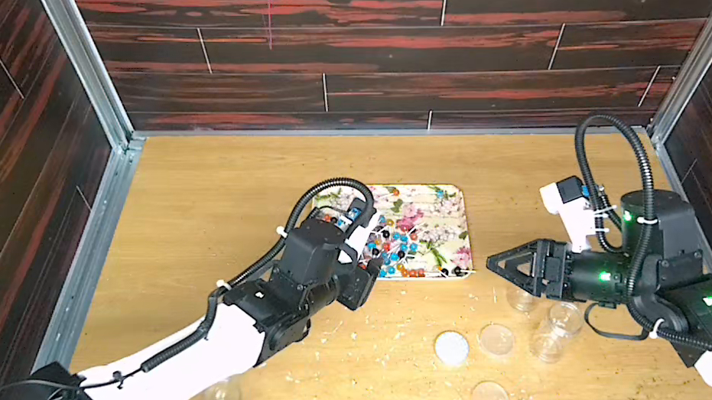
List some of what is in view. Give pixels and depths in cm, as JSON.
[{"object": "clear plastic jar lid", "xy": [496, 340], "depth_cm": 92.6}, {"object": "white patterned jar lid", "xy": [452, 349], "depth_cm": 90.7}]
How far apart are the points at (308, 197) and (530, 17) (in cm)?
61.9
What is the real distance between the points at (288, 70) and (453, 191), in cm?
40.7
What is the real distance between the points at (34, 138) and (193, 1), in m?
0.356
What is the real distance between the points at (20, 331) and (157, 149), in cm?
44.8
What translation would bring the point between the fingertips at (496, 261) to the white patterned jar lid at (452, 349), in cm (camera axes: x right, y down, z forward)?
-2.8, 16.7, 18.4
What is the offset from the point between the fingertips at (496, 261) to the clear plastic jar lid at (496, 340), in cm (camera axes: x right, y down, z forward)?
4.8, 15.7, 20.3
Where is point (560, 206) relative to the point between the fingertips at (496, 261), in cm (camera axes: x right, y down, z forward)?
6.3, -7.4, -5.8
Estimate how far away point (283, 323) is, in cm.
60.5
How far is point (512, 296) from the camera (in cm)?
97.7
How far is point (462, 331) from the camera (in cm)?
93.3
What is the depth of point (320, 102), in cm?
118.1
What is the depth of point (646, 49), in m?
1.088
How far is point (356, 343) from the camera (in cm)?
92.4
